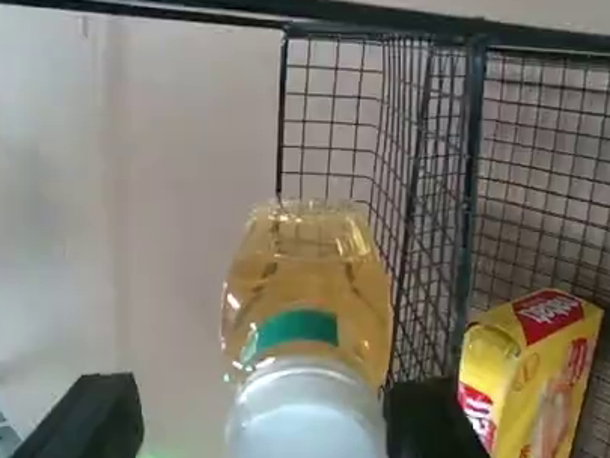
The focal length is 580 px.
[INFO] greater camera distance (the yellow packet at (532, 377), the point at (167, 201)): point at (167, 201)
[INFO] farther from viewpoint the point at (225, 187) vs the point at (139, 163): point at (139, 163)
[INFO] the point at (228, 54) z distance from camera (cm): 56.3
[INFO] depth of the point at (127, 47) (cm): 70.4
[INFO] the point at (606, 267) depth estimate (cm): 33.9
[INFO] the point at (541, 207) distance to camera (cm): 36.1
